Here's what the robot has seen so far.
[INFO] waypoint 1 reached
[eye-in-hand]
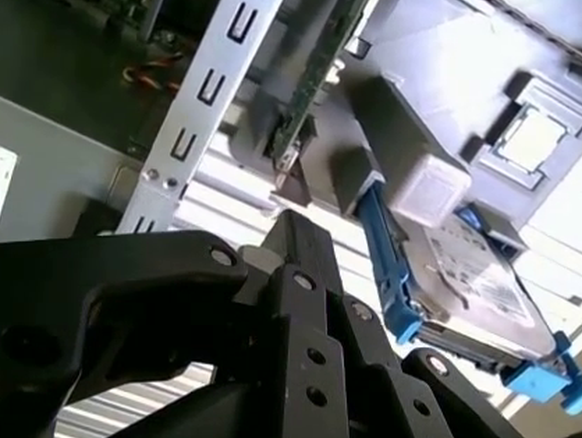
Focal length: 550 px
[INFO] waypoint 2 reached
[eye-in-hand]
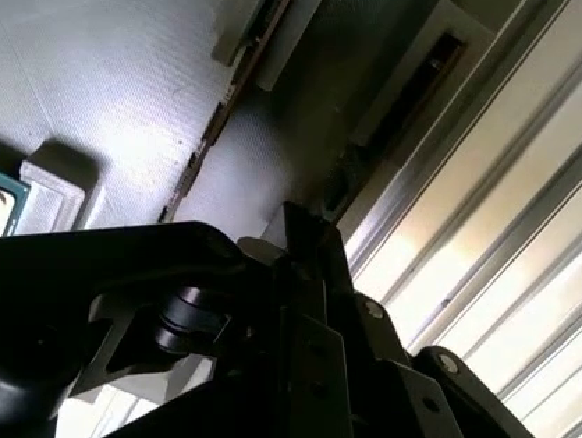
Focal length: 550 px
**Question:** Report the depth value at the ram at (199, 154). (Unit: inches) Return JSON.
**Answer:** {"value_in": 5.8}

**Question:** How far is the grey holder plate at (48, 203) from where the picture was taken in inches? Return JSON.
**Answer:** {"value_in": 5.7}

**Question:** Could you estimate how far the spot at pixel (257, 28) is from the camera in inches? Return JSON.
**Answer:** {"value_in": 5.3}

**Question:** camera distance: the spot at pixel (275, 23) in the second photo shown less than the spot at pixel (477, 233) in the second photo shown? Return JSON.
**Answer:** {"value": true}

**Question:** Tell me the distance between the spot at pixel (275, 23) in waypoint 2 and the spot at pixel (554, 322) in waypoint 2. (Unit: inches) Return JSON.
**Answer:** {"value_in": 5.4}

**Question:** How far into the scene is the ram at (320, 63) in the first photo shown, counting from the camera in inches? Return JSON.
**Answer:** {"value_in": 11.2}

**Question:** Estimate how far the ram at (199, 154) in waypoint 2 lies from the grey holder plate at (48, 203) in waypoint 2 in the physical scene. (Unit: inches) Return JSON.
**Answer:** {"value_in": 1.7}

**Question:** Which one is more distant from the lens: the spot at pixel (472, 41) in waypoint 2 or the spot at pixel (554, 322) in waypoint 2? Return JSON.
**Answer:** {"value": "spot at pixel (554, 322) in waypoint 2"}

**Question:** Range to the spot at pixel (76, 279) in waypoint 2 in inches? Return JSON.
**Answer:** {"value_in": 3.5}

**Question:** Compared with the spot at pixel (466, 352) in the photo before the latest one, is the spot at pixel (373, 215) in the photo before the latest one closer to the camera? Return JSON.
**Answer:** {"value": false}

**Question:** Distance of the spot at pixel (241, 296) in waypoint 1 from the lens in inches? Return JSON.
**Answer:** {"value_in": 4.5}

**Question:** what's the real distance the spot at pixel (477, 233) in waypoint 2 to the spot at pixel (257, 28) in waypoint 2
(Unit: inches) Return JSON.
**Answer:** {"value_in": 3.6}

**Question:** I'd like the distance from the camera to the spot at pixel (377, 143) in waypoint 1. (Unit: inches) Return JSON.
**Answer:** {"value_in": 11.7}

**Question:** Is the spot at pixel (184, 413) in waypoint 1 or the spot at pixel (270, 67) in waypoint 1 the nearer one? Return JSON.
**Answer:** {"value": "spot at pixel (184, 413) in waypoint 1"}

